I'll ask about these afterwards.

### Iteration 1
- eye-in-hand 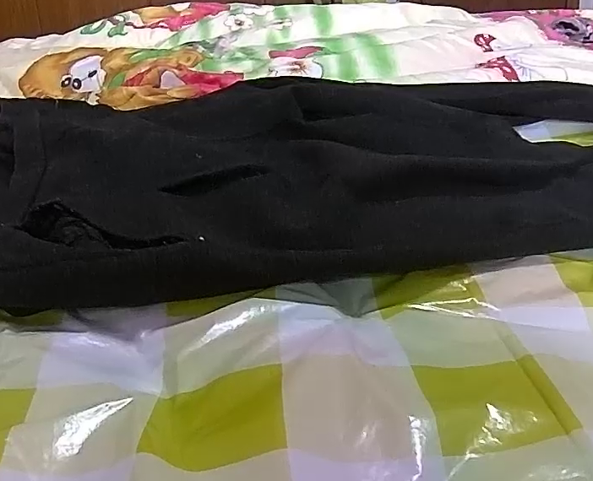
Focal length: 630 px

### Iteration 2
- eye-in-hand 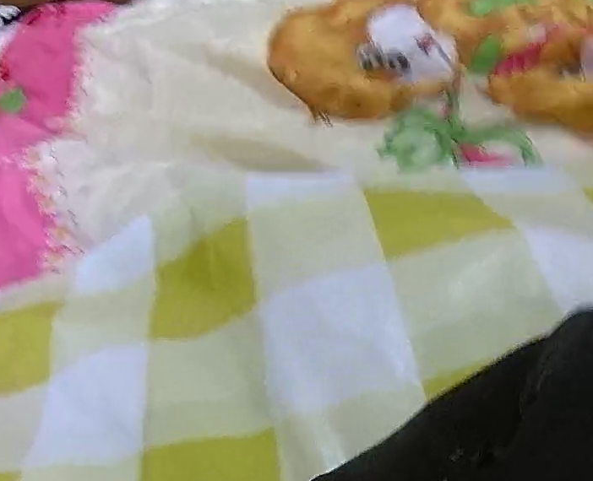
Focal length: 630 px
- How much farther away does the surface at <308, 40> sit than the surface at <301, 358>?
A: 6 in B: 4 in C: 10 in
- C: 10 in
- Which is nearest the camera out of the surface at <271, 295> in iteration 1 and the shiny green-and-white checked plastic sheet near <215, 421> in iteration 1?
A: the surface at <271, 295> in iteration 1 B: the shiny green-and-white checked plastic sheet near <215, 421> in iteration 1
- B: the shiny green-and-white checked plastic sheet near <215, 421> in iteration 1
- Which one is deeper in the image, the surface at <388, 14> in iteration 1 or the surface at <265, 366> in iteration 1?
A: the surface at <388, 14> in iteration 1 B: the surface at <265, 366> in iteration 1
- A: the surface at <388, 14> in iteration 1
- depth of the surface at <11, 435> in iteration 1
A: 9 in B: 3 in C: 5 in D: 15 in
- A: 9 in
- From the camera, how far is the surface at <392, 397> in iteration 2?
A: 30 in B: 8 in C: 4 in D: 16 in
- B: 8 in
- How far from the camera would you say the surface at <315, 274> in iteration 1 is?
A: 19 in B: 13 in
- B: 13 in
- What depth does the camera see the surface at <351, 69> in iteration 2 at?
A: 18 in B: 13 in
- A: 18 in
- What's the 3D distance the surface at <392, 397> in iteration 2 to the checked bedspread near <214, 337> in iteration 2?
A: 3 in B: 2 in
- A: 3 in
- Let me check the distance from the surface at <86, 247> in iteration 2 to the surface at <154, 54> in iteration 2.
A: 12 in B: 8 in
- A: 12 in
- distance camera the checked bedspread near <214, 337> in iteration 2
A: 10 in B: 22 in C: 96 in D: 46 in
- A: 10 in
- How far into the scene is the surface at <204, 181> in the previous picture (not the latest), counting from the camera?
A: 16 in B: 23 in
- A: 16 in
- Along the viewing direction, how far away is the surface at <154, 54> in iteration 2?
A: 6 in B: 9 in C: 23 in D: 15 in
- C: 23 in
